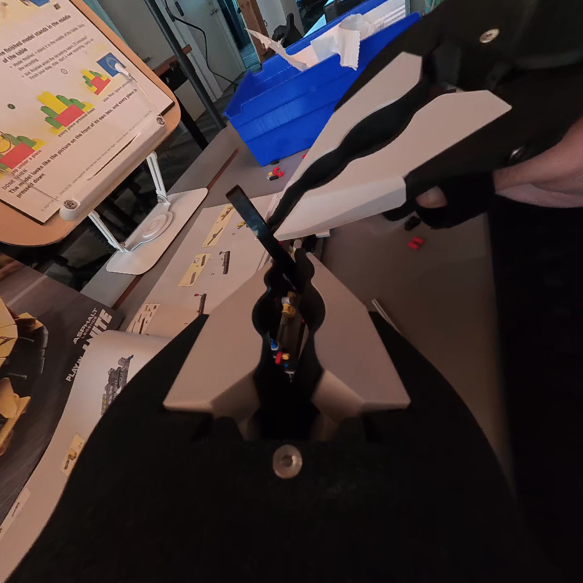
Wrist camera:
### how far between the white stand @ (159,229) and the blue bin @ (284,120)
About 0.301m, straight-line.

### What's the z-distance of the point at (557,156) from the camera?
Maybe 0.106m.

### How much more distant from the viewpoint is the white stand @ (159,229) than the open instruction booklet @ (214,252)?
About 0.114m.

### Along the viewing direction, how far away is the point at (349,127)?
That's 0.116m.

